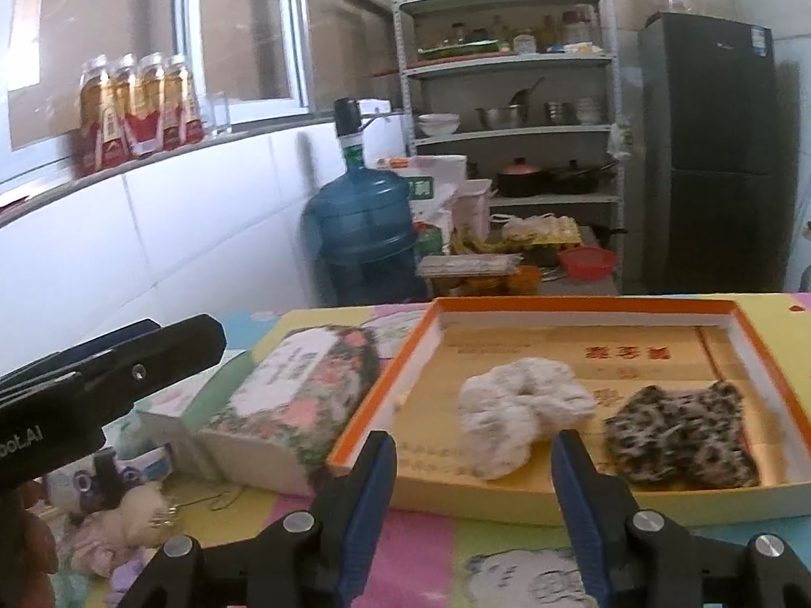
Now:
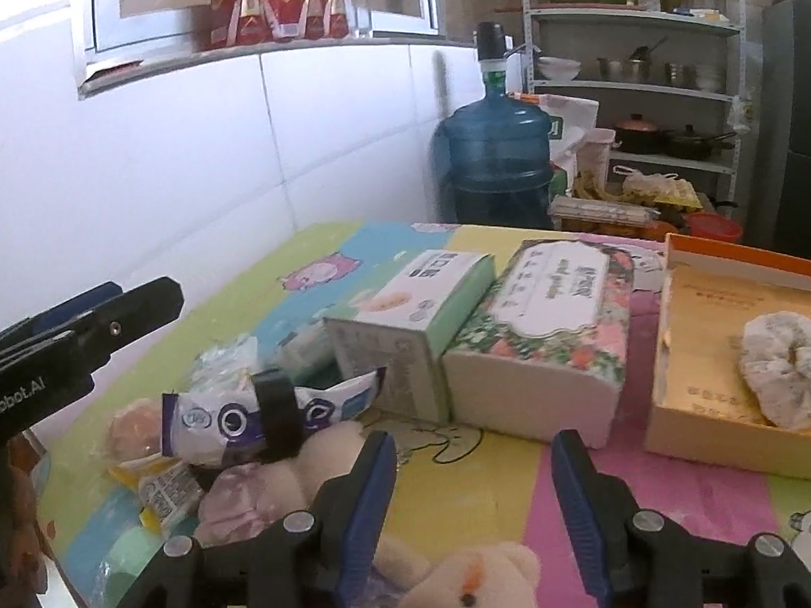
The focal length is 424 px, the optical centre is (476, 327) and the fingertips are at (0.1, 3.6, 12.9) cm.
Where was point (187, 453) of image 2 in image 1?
[60, 505]
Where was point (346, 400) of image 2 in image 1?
[147, 467]
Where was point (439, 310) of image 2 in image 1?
[193, 401]
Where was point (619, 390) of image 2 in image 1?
[294, 453]
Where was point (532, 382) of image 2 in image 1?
[244, 449]
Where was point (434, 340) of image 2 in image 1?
[190, 423]
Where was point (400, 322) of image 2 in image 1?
[169, 412]
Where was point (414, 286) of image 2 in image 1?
[188, 382]
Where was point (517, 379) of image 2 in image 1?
[236, 448]
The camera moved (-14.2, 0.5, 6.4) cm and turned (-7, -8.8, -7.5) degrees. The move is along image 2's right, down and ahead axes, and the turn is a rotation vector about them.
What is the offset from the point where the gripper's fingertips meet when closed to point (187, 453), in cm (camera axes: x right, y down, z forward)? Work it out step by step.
In image 1: (60, 505)
Lens distortion: too large to triangulate
Estimated depth ≈ 15.0 cm
Right of the camera ≈ -12.9 cm
Down from the camera ≈ 5.6 cm
From the fingertips = (right, down, depth) - fingertips = (-12.9, 5.6, 15.0) - (0.1, 3.6, 12.9) = (-13.0, 2.0, 2.1) cm
If I closed now, would that point be between the fingertips? no
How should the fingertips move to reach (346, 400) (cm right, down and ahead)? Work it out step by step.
In image 1: (147, 467)
Lens distortion: too large to triangulate
Estimated depth ≈ 19.8 cm
Right of the camera ≈ -6.4 cm
Down from the camera ≈ 3.6 cm
From the fingertips = (right, down, depth) - fingertips = (-6.4, 3.6, 19.8) - (0.1, 3.6, 12.9) = (-6.5, 0.0, 6.9) cm
If I closed now, would that point be between the fingertips? no
